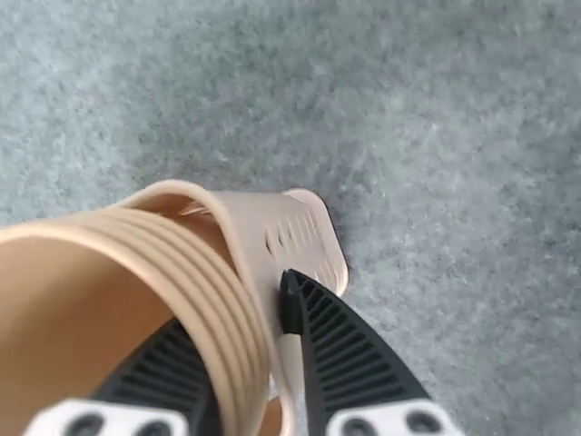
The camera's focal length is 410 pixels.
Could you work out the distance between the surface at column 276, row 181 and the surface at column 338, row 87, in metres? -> I'd say 0.067 metres.
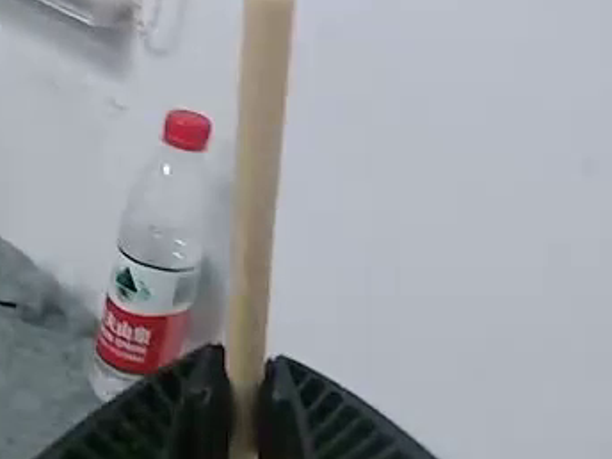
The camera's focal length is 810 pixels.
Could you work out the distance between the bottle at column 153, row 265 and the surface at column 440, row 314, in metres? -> I'd say 0.205 metres.
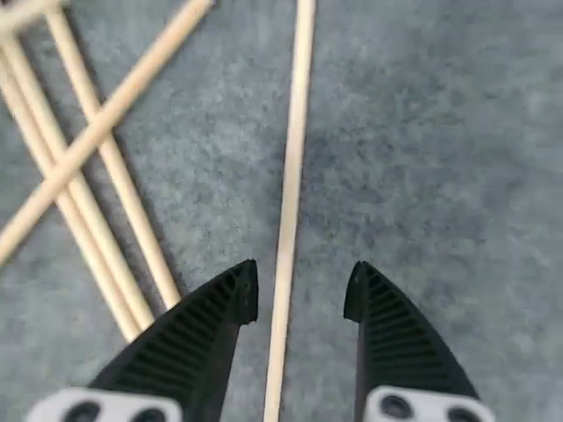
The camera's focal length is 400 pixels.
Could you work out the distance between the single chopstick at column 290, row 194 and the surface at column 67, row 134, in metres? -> I'd say 0.086 metres.
